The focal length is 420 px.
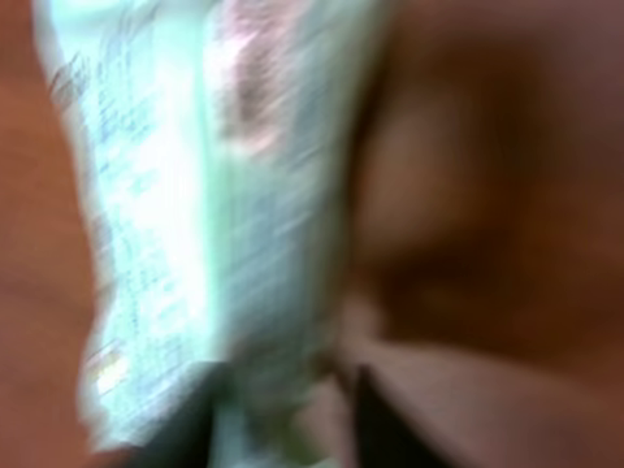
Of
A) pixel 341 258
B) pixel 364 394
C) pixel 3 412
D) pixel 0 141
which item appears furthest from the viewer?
pixel 3 412

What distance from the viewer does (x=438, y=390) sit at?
10.7cm

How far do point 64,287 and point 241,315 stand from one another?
0.074 meters

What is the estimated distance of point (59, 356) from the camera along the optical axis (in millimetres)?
149

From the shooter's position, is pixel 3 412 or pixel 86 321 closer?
pixel 86 321

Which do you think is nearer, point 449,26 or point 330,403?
point 449,26

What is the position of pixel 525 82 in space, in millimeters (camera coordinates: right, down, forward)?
(41, -29, 84)

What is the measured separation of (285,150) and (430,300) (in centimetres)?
4.9

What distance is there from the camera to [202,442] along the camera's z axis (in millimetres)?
78

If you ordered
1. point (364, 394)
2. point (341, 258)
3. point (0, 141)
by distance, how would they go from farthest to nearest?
point (0, 141) > point (341, 258) > point (364, 394)

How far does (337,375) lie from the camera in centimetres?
11.5

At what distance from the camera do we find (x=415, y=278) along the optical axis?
0.331ft

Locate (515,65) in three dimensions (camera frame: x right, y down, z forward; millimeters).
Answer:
(39, -32, 83)

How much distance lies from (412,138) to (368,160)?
0.035 ft

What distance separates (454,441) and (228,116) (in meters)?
0.099

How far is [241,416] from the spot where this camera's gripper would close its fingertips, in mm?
12

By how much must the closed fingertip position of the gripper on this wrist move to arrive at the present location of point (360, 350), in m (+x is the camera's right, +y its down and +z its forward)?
(0.019, -0.004, 0.016)

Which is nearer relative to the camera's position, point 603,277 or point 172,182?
point 603,277

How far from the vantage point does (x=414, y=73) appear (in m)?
0.089

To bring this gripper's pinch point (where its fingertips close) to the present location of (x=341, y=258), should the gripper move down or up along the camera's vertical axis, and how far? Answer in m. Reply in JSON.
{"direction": "up", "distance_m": 0.028}

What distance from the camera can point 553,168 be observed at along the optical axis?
0.086m

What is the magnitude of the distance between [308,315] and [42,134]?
0.319 feet

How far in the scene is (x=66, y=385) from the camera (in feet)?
0.501

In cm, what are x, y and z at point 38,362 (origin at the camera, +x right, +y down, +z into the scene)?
(-10.5, 4.9, 15.4)

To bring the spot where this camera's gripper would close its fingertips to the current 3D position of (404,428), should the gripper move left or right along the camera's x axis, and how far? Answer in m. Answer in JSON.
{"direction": "right", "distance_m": 0.021}

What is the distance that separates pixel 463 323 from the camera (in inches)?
3.96

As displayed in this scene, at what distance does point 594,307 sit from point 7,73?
0.167 meters
